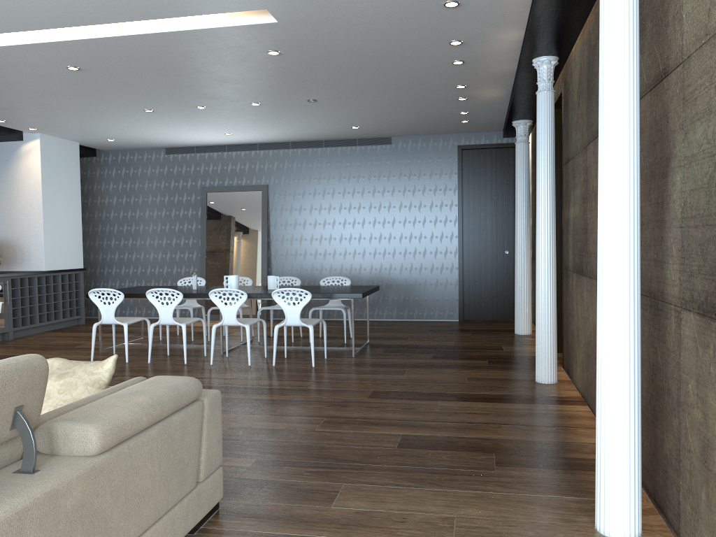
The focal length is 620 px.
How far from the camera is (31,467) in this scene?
193cm

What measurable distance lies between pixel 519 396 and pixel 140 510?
140 inches

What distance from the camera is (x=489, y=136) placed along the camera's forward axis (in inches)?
385

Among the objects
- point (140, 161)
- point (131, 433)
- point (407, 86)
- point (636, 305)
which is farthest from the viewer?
point (140, 161)

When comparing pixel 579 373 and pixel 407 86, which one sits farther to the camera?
pixel 407 86

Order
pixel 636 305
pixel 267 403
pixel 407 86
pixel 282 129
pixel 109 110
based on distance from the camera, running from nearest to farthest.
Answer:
1. pixel 636 305
2. pixel 267 403
3. pixel 407 86
4. pixel 109 110
5. pixel 282 129

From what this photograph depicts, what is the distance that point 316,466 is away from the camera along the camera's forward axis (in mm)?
3599

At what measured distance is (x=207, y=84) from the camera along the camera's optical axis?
6.59 meters

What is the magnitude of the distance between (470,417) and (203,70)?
4128 millimetres

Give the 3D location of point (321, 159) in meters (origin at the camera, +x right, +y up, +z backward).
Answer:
(-0.61, 1.81, -10.31)

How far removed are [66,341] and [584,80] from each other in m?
7.24

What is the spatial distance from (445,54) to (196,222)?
6364 millimetres

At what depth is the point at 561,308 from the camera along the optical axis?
701cm

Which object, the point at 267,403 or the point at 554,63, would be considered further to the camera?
the point at 554,63

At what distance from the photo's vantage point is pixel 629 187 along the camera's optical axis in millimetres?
2611

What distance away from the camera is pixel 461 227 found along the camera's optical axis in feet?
32.5

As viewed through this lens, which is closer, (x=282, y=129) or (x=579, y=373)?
(x=579, y=373)

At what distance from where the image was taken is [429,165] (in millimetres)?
9970

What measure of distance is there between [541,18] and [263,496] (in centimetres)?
373

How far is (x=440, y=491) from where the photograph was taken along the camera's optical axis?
10.5 feet

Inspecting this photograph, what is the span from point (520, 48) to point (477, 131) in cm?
416

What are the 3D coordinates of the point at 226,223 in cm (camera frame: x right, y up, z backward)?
(-224, 77, -1060)

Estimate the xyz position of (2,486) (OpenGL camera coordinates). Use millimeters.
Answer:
(-1050, -643, -1831)
